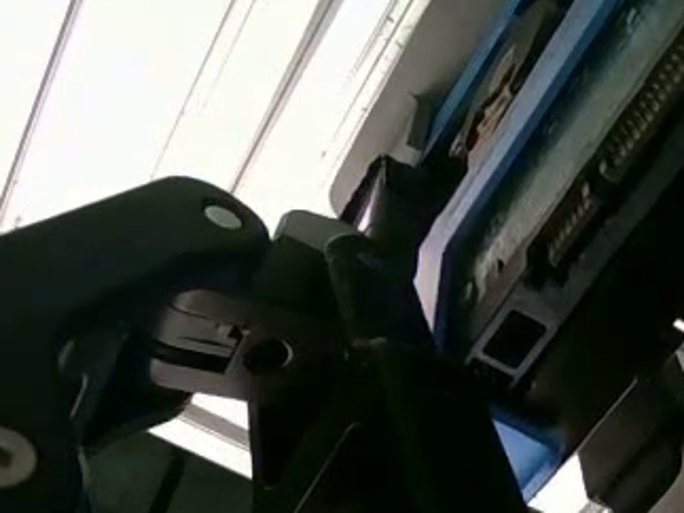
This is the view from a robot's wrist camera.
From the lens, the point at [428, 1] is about 243 mm away.
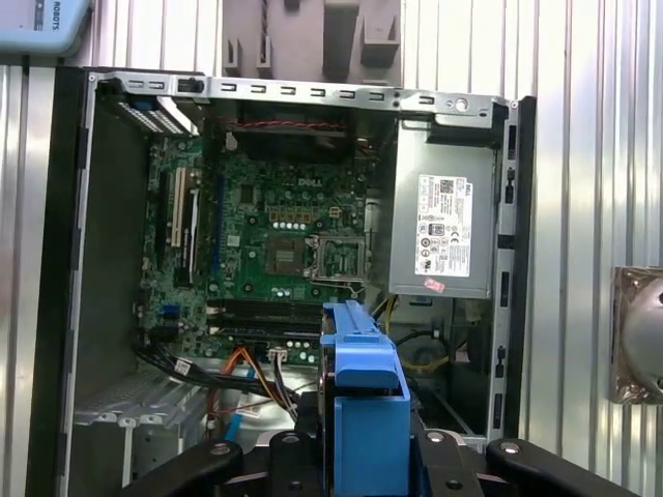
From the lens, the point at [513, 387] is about 303 mm away.
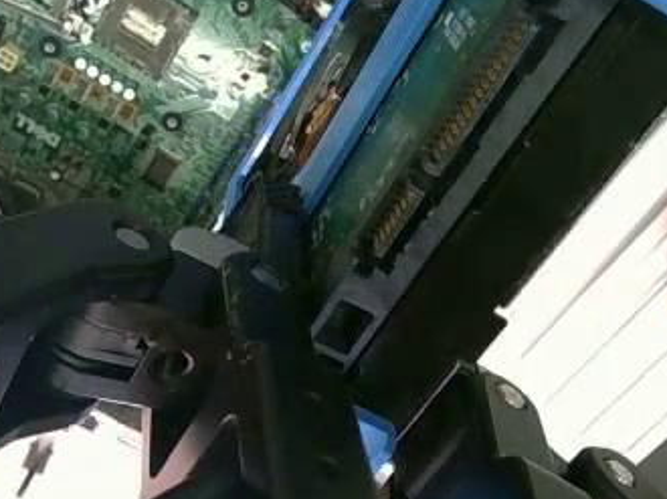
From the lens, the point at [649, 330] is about 540 mm away.
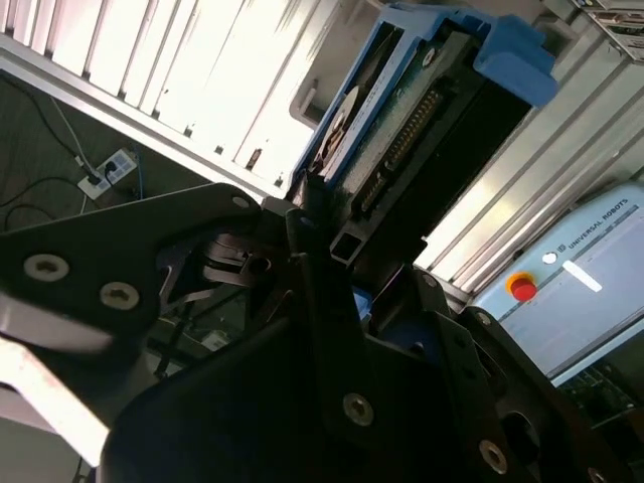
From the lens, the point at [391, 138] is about 109 mm away.
